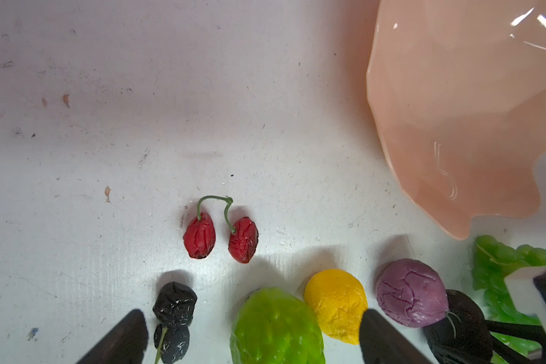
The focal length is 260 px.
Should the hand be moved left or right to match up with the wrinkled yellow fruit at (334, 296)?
right
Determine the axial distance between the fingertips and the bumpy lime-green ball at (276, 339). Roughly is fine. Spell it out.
fifty-three millimetres
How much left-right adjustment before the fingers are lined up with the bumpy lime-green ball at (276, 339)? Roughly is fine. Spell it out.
right twenty millimetres
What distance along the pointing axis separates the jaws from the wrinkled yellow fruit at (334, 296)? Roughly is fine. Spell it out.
eighty-eight millimetres
